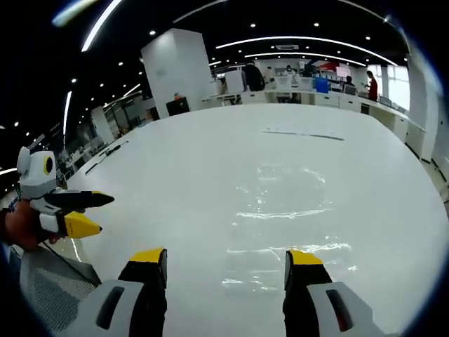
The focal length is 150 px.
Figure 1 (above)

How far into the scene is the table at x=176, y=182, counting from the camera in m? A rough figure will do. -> Approx. 0.34 m
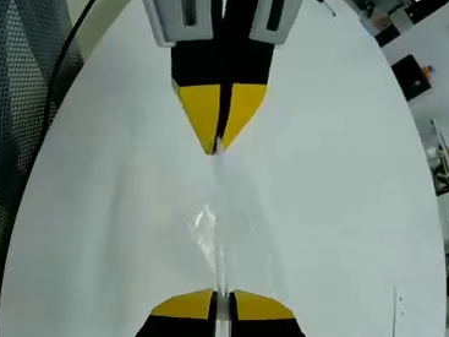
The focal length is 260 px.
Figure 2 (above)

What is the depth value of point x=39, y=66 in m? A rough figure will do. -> Approx. 0.17 m
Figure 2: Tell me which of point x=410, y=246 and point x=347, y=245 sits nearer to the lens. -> Point x=347, y=245
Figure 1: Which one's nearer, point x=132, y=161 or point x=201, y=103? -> Point x=132, y=161
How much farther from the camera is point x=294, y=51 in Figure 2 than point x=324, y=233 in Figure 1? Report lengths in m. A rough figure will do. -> 0.31 m
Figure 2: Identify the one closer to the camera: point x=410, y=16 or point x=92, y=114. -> Point x=92, y=114
